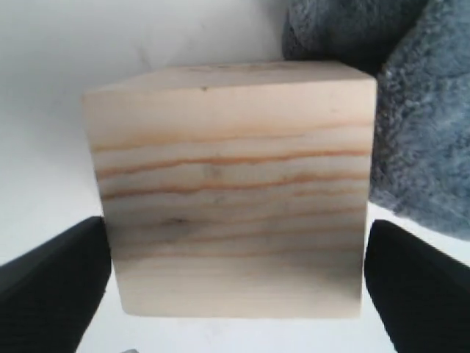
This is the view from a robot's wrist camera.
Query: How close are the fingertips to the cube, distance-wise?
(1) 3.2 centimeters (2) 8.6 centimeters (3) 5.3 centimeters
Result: 1
